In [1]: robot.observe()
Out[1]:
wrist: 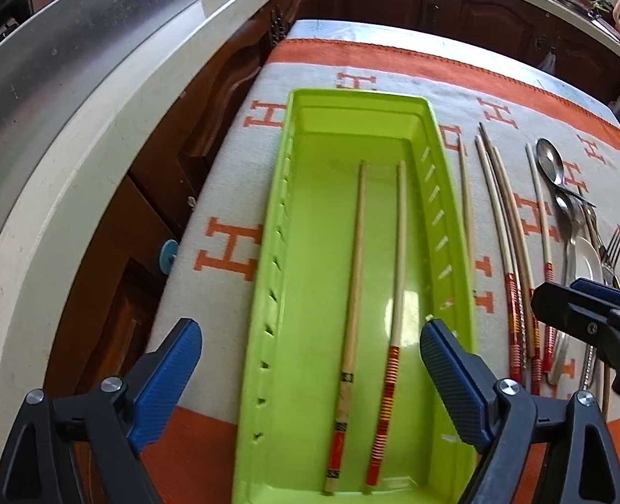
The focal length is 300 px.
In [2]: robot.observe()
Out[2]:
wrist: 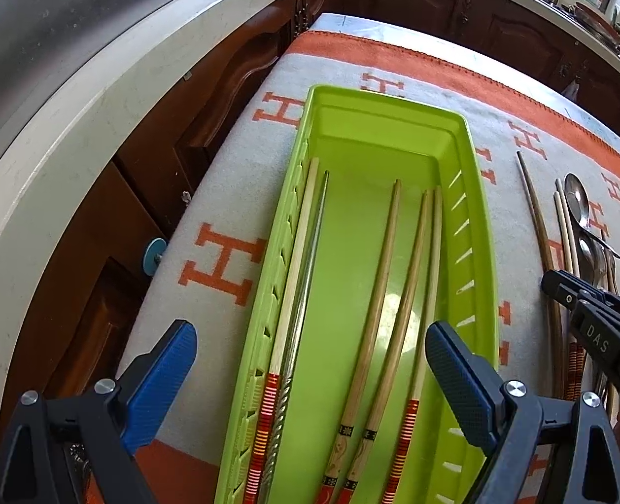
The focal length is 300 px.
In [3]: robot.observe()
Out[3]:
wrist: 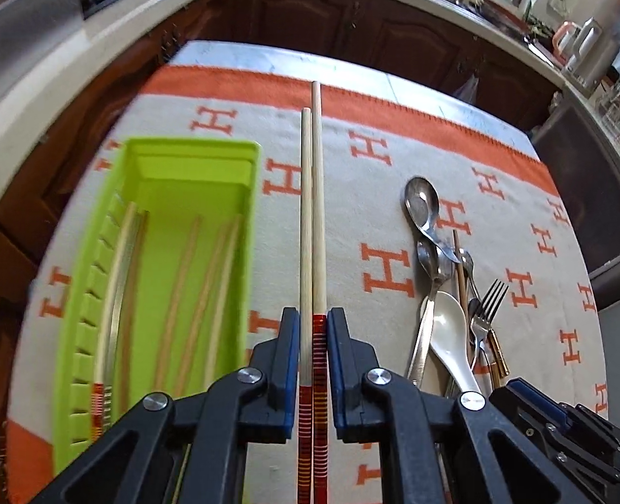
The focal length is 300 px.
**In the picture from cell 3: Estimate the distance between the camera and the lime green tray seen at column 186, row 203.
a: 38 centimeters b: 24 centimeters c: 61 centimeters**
b

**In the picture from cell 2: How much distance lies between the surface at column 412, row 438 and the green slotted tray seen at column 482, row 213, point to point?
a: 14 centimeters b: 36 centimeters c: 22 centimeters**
a

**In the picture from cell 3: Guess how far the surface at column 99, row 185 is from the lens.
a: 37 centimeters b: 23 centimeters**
b

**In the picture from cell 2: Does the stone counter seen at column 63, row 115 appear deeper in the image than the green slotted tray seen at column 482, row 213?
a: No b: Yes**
a

